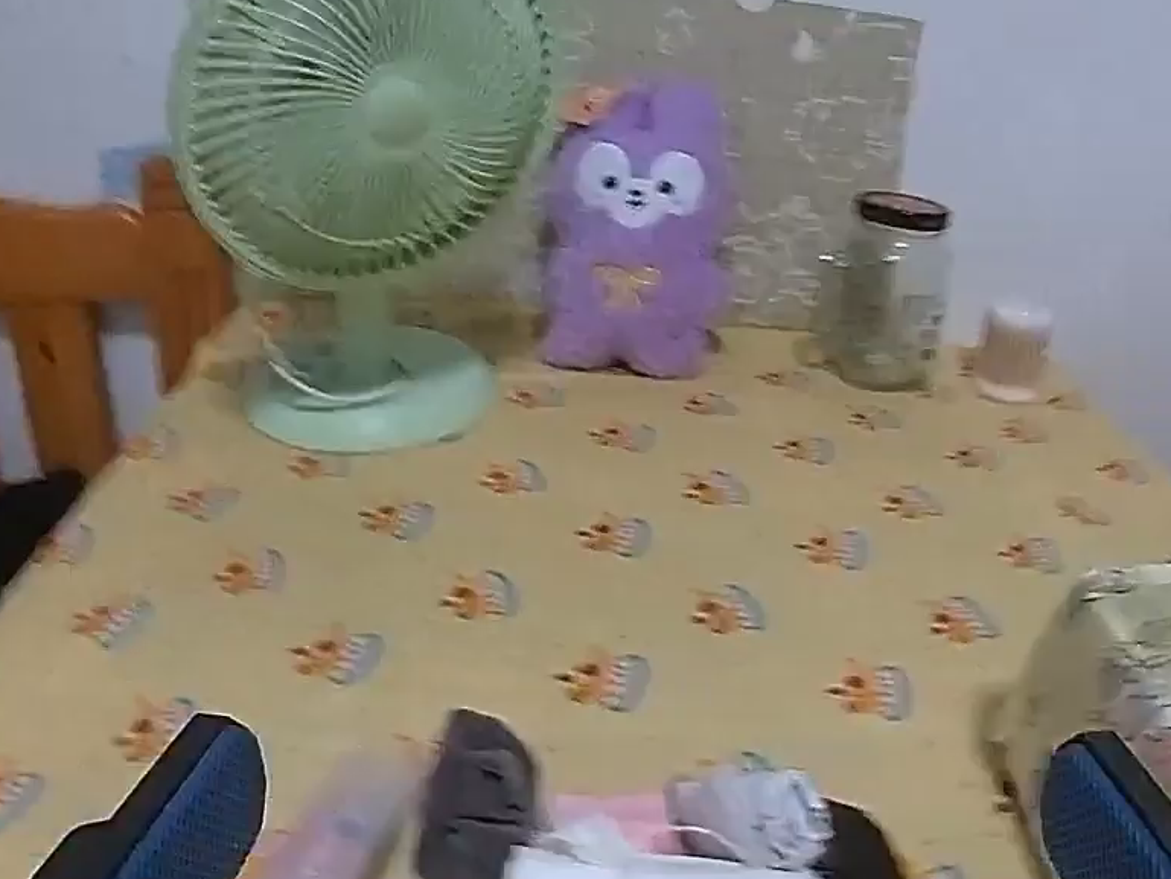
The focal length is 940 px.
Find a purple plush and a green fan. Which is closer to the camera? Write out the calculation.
Purple plush: at (641, 185), depth ≈ 69.5 cm
Green fan: at (363, 89), depth ≈ 43.6 cm
Comparison: 43.6 < 69.5
Answer: green fan
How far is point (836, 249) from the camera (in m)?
0.761
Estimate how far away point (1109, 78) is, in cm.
70.3
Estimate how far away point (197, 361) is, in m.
0.729
